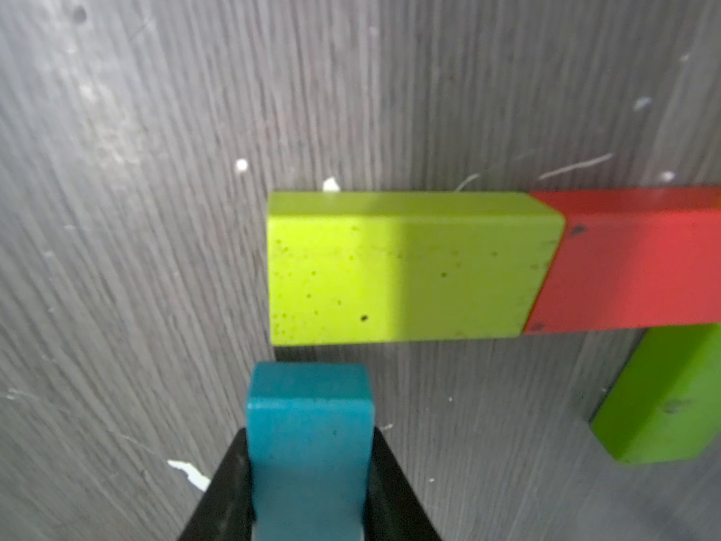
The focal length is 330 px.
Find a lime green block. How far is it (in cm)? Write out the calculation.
Pixel: (387, 267)
Endpoints: (268, 268), (547, 268)
Apparent size = 547 - 268 = 279 px
Real size ~ 5.8 cm
Depth = focal length * real size / apparent size = 330 * 5.8 / 279 = 6.9 cm
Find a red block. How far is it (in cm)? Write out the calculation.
Pixel: (692, 255)
Endpoints: (661, 188), (665, 325)
Apparent size = sqrt((665 - 661)**2 + (325 - 188)**2) = 137 px
Real size ~ 3.1 cm
Depth = focal length * real size / apparent size = 330 * 3.1 / 137 = 7.5 cm
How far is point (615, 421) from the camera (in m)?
0.112
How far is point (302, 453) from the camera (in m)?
0.077
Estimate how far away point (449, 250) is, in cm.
6.6
